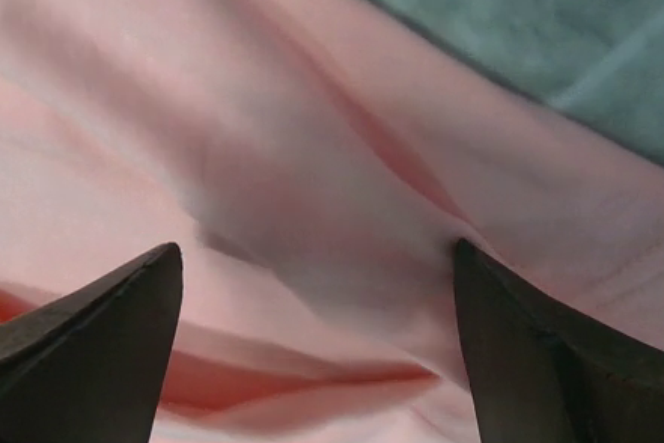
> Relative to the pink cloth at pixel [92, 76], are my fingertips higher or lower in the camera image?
Lower.
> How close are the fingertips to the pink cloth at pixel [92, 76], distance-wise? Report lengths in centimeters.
6.9 cm.
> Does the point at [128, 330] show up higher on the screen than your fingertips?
No.
